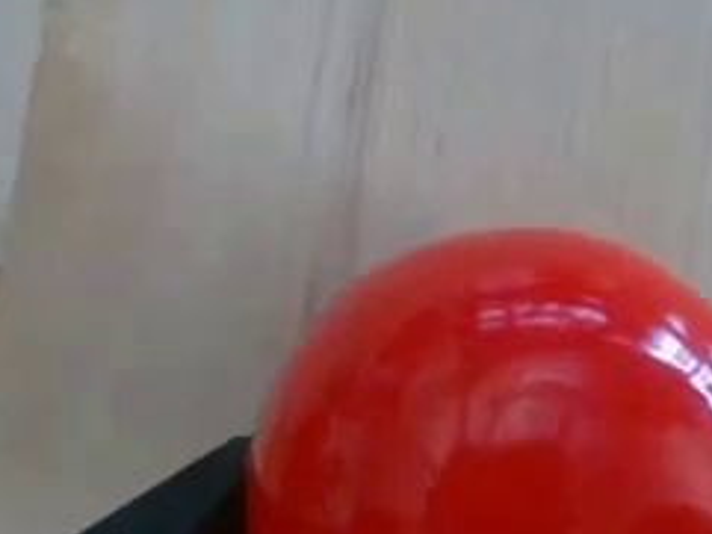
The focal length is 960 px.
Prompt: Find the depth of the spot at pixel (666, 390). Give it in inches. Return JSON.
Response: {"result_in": 3.0}

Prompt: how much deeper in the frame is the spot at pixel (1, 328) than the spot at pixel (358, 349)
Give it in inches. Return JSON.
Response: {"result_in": 1.8}

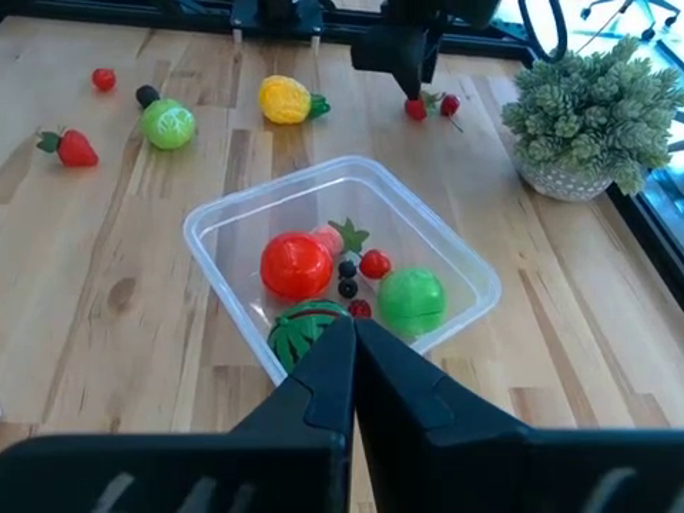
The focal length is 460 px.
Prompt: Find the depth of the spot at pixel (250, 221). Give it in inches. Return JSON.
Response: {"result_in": 16.2}

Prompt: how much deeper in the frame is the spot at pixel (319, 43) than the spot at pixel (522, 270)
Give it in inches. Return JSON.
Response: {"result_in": 9.0}

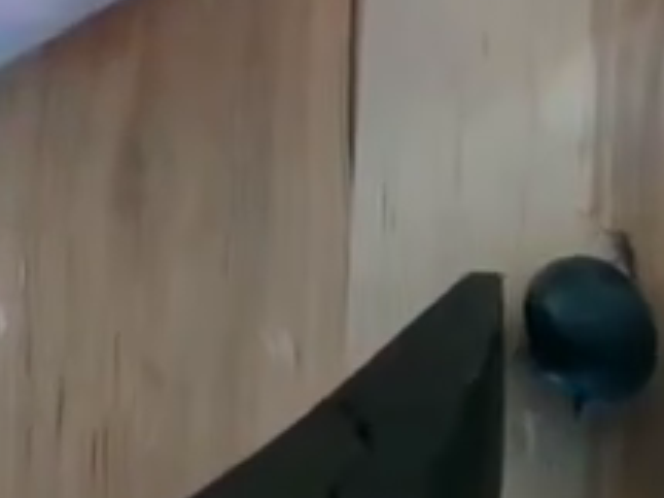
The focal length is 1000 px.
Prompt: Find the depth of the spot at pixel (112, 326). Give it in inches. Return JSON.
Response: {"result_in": 4.7}

